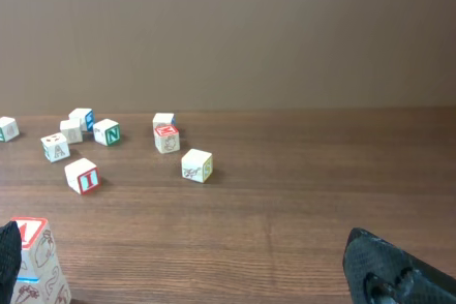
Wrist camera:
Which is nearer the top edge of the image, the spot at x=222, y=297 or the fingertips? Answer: the fingertips
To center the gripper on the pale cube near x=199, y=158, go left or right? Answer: right
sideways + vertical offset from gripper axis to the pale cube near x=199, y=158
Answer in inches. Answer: right by 0.7 in and down by 6.0 in
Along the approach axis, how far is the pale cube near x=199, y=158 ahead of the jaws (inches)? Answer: approximately 11.8 in
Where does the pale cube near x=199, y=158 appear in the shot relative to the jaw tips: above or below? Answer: above
